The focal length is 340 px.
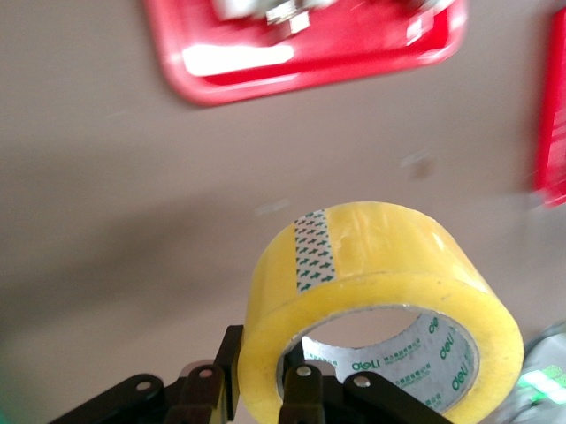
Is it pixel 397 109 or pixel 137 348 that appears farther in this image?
pixel 397 109

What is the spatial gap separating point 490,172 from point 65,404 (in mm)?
640

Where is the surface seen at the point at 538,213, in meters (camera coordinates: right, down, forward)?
(0.479, -0.005, 0.645)

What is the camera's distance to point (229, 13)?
0.286 metres

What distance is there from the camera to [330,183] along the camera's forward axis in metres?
0.412

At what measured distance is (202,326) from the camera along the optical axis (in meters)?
0.385

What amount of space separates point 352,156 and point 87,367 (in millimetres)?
364

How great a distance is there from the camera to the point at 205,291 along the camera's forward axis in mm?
375

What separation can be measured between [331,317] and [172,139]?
0.258m

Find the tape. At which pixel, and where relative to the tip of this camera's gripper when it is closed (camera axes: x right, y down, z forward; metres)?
(381, 265), offset (0.041, -0.046, -0.054)

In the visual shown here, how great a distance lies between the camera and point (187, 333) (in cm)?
37.8

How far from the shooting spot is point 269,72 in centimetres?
32.9

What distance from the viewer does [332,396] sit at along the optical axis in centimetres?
11.1

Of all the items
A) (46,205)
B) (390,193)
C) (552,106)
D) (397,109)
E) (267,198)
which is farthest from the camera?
(552,106)

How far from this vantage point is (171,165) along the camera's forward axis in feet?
1.062

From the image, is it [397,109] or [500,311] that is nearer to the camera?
[500,311]

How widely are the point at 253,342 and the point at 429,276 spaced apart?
64 mm

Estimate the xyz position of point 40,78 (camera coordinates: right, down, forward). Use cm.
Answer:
(-19.0, -10.7, 26.2)
